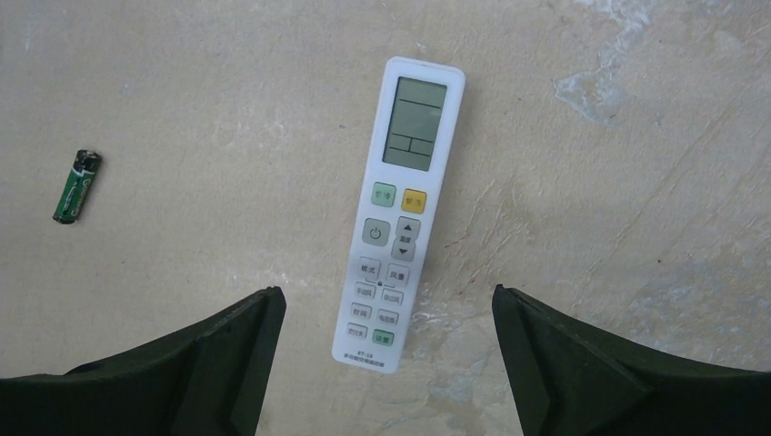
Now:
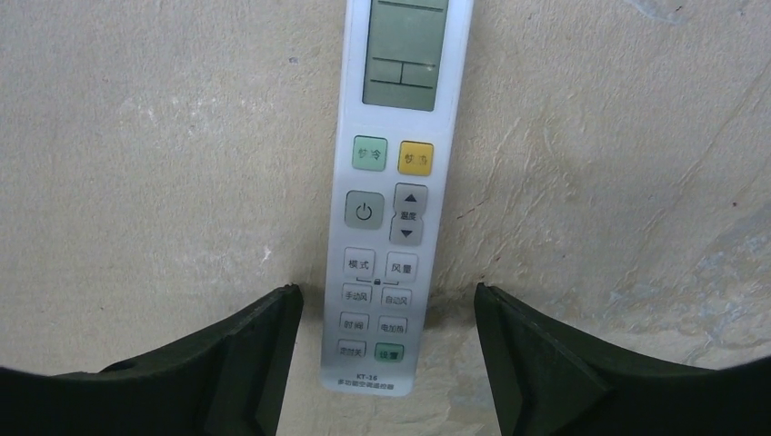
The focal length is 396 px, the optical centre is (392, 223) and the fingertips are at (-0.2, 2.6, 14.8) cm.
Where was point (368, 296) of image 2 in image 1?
[372, 293]
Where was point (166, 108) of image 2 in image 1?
[255, 150]
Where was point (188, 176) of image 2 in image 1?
[262, 196]
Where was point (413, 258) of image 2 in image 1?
[406, 270]
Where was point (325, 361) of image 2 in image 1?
[336, 338]
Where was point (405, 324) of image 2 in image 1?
[396, 317]
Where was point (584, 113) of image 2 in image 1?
[542, 181]
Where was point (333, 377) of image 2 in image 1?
[341, 351]
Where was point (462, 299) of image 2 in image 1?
[445, 308]
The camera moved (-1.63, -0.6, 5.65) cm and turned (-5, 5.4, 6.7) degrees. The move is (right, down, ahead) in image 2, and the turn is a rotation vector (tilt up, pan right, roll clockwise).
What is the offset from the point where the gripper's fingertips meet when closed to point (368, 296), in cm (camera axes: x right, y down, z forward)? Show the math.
In image 1: (372, 293)
Lens distortion: small
Without the rotation = (372, 293) rotated by (5, -5.4, -6.7) degrees = (341, 262)
Parallax in y = 262 − 296 = -34 px
Pixels from centre = 262 − 223 = 39 px
Depth = (focal length × move down − pixels from centre × move ahead) ÷ parallax = (396 × (-0.6) − 39 × 5.65) ÷ (-34) = (-237.6 − 220.35) ÷ (-34) = -457.95 ÷ (-34) = 13.5 cm
Right of the camera = (x − centre x) × depth ÷ focal length = (368 − 392) × 13.5 ÷ 396 = -0.8 cm
Down from the camera = (y − centre y) × depth ÷ focal length = (296 − 223) × 13.5 ÷ 396 = 2.5 cm
From the fingertips = (right, down, depth) − fingertips = (-0.8, 2.5, 13.5) − (-0.2, 2.6, 14.8) = (-0.6, -0.1, -1.3) cm
Is that point where the fingertips would close? maybe
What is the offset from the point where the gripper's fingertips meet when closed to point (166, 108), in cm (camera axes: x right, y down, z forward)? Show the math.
In image 1: (255, 150)
Lens distortion: small
Without the rotation = (255, 150) rotated by (5, -5.4, -6.7) degrees = (198, 130)
Parallax in x = 198 − 166 = 32 px
Pixels from centre = 198 − 392 = -194 px
Depth = (focal length × move right − pixels from centre × move ahead) ÷ parallax = (396 × (-1.63) − (-194) × 5.65) ÷ 32 = (-645.48 − (-1096.1)) ÷ 32 = 450.62 ÷ 32 = 14.1 cm
Right of the camera = (x − centre x) × depth ÷ focal length = (166 − 392) × 14.1 ÷ 396 = -8.0 cm
Down from the camera = (y − centre y) × depth ÷ focal length = (108 − 223) × 14.1 ÷ 396 = -4.1 cm
From the fingertips = (right, down, depth) − fingertips = (-8.0, -4.1, 14.1) − (-0.2, 2.6, 14.8) = (-7.8, -6.7, -0.7) cm
Is that point where the fingertips would close? no
